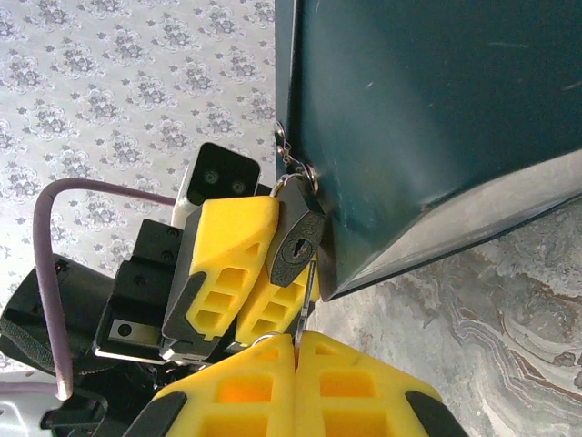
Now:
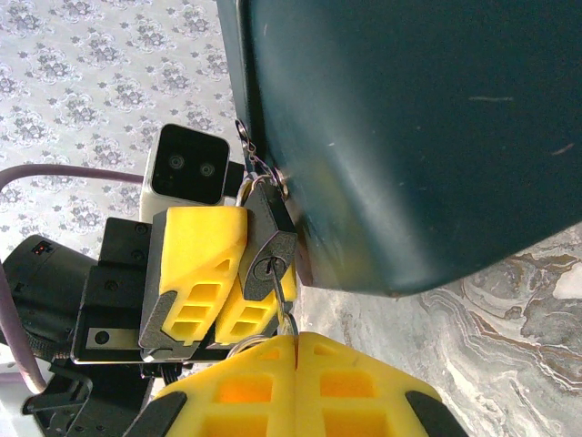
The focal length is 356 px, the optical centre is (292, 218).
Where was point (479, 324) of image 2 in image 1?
[523, 366]
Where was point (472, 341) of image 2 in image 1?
[513, 384]
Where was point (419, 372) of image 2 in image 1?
[449, 409]
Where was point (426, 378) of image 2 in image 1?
[457, 416]
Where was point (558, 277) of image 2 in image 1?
out of view
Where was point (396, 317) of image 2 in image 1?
[423, 344]
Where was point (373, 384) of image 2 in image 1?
on the gripper
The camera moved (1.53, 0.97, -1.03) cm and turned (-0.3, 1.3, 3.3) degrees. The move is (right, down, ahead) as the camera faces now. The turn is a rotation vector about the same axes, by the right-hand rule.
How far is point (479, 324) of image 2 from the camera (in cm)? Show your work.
Same point in image 1: (523, 366)
Lens distortion: small
With the camera's turn undone = (523, 366) rotated by (0.3, -1.3, -3.3) degrees = (519, 349)
Disparity in x = 519 - 479 = 40 px
Pixels from centre = 519 - 292 = 227 px
Depth = (focal length * move right - pixels from centre * move ahead) / disparity = (356 * 1.53 - 227 * (-1.03)) / 40 = (544.68 - (-233.81)) / 40 = 778.49 / 40 = 19.5 cm
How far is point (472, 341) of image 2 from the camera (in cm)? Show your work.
Same point in image 1: (513, 384)
Lens distortion: small
With the camera's turn undone = (513, 384) rotated by (0.3, -1.3, -3.3) degrees = (510, 367)
Disparity in x = 510 - 472 = 38 px
Pixels from centre = 510 - 292 = 218 px
Depth = (focal length * move right - pixels from centre * move ahead) / disparity = (356 * 1.53 - 218 * (-1.03)) / 38 = (544.68 - (-224.54)) / 38 = 769.22 / 38 = 20.2 cm
